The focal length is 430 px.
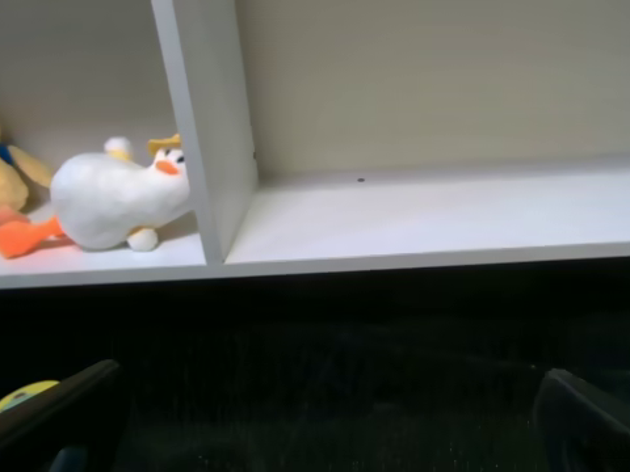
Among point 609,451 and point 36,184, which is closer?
point 609,451

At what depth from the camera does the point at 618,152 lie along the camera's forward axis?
0.472 m

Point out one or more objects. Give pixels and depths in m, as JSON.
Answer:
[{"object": "white shelf", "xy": [210, 131], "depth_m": 0.311}]

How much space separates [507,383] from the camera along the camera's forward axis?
303 mm

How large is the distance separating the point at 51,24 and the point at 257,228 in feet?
0.917

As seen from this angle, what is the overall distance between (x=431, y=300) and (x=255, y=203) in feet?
0.622

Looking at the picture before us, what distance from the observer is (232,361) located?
0.354 meters

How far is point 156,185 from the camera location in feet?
1.075

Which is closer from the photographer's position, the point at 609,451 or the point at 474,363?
the point at 609,451

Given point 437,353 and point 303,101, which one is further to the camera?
point 303,101

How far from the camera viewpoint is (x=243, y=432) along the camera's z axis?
11.49 inches

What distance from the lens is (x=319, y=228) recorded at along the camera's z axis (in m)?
0.361

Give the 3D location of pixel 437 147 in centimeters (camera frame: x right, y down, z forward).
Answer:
(13.6, -9.8, 47.1)

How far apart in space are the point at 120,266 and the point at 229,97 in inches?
6.42

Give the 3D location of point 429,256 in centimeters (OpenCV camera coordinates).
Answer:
(8.5, 1.5, 31.4)

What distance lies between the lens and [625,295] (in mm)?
372

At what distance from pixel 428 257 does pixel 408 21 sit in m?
0.248

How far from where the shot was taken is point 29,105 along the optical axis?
445 millimetres
